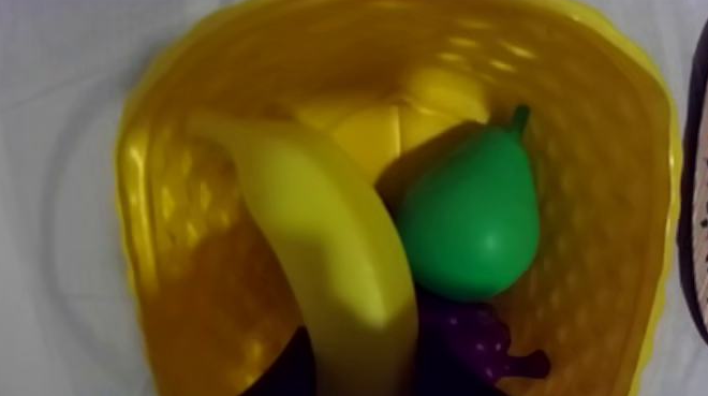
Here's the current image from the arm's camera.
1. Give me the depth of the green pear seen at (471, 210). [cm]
~17.1cm.
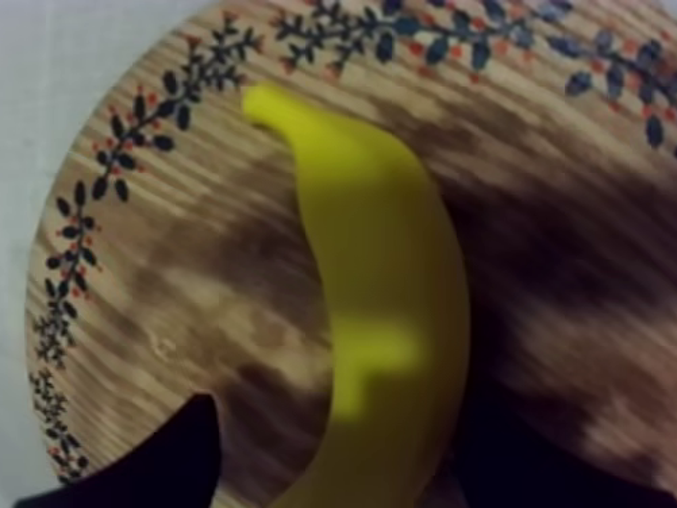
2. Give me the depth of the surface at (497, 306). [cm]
~14.6cm.
